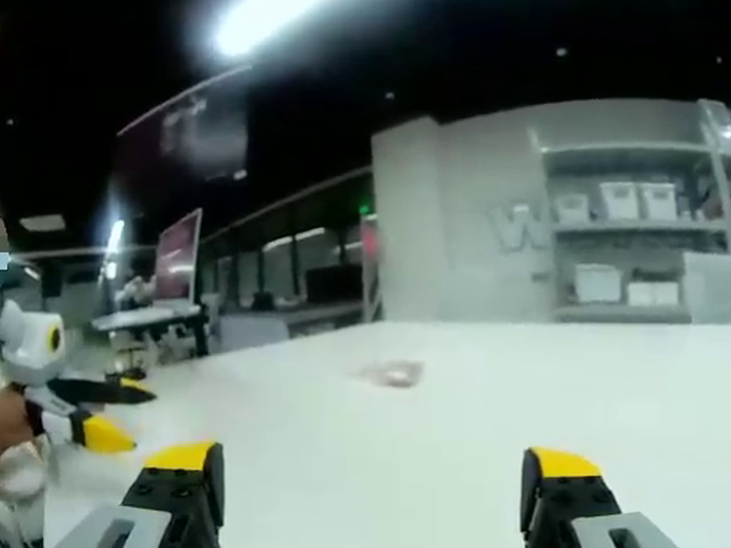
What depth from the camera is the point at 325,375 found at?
1.724 feet

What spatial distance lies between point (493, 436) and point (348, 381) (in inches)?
11.18

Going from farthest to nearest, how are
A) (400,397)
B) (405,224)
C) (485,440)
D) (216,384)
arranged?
(405,224), (216,384), (400,397), (485,440)

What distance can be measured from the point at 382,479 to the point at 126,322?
25.64 inches

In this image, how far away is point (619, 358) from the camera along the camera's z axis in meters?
0.411

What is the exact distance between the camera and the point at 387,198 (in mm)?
3353

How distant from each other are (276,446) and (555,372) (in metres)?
0.431

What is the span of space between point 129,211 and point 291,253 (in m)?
3.670

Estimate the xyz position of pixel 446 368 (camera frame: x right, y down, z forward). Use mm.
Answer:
(147, 169, 518)

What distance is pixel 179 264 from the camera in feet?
2.342

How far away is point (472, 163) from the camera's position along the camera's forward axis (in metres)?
2.792

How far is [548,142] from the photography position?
2320 millimetres

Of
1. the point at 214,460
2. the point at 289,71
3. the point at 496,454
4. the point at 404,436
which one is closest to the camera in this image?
the point at 214,460

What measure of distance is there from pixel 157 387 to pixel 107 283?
4495 mm

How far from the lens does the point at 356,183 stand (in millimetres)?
3860

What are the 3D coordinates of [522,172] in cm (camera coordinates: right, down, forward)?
(147.3, -99.9, 250.3)

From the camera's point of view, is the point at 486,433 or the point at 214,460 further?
the point at 486,433

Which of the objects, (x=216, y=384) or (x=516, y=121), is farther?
(x=516, y=121)

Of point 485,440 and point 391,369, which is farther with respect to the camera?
point 391,369

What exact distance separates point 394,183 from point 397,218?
406 mm

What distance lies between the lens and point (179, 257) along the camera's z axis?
717 millimetres

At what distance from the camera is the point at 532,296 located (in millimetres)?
2449

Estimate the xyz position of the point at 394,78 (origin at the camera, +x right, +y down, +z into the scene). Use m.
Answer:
(0.287, -1.986, 2.607)
